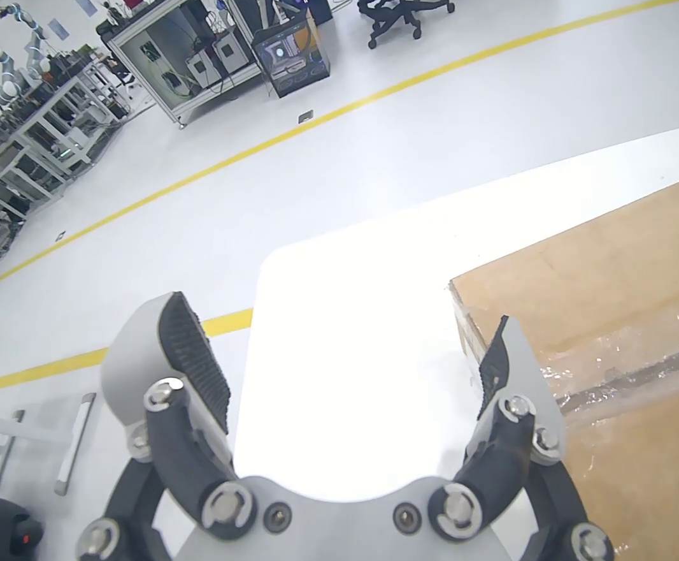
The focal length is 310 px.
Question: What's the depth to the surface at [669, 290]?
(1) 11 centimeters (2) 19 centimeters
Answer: 2

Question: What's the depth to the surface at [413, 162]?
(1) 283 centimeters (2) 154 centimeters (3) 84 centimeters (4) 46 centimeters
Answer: 2

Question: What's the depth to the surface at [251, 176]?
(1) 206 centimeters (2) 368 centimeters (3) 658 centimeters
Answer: 1

